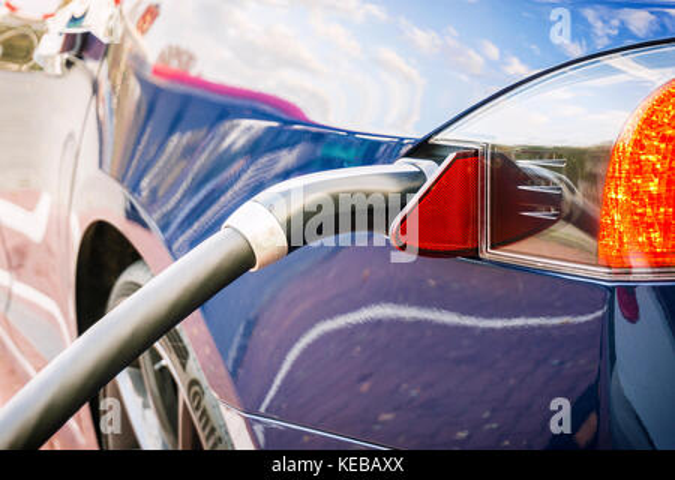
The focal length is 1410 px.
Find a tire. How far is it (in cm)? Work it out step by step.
Location: (155, 392)
Edges: (128, 267), (168, 449)
Apparent size = √((168 - 128)² + (449 - 267)²) = 186 px
Actual size ≈ 31.0 cm
Distance from the camera = focal length × actual size / apparent size = 1410 × 31.0 / 186 = 235.0 cm
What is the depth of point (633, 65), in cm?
149.6
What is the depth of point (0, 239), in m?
2.638
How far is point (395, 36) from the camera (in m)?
1.651
